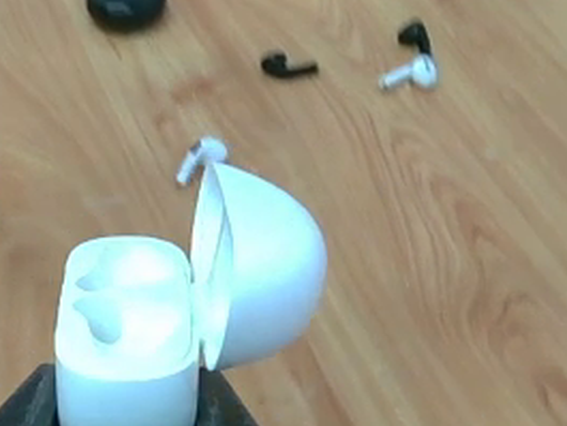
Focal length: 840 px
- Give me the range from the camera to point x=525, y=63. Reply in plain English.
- Depth: 510 mm.
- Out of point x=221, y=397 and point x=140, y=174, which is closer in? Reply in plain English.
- Point x=221, y=397 is closer.
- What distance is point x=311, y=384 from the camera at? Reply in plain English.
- It's 353 mm away.
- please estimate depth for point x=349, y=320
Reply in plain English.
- About 377 mm.
